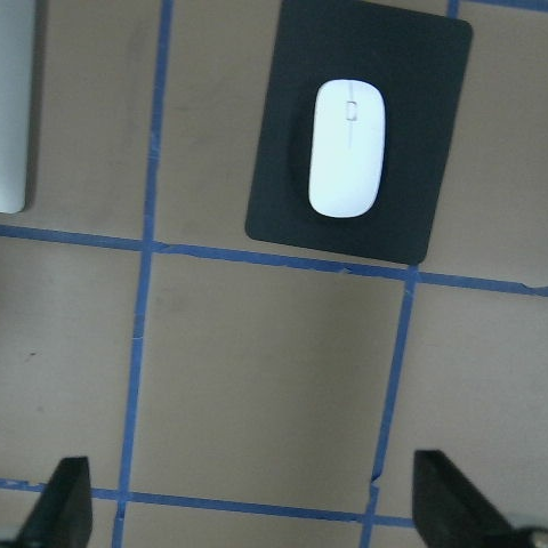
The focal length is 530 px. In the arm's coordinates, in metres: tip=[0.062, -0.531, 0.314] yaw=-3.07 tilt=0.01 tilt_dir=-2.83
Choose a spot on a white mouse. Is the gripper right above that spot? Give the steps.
White mouse: pixel (347, 151)
Going straight down, the gripper lands at: (219, 306)
Offset right in the picture ≈ 0.105 m
Offset up in the picture ≈ 0.131 m
Picture right, in the arm's axes = (cos(yaw), sin(yaw)) = (cos(-3.07), sin(-3.07)) = (-0.997, -0.072)
Picture up, in the arm's axes = (-sin(yaw), cos(yaw)) = (0.072, -0.997)
Move = offset right × picture right + offset up × picture up = 0.105 × (-0.997, -0.072) + 0.131 × (0.072, -0.997) = (-0.095, -0.138) m
Target = tip + move = (0.062, -0.531) + (-0.095, -0.138) = (-0.033, -0.669) m
Distance to move = √((-0.095)² + (-0.138)²) = 0.168 m
Lined up (within 0.02 m)? 0.168 ≥ 0.02, so no
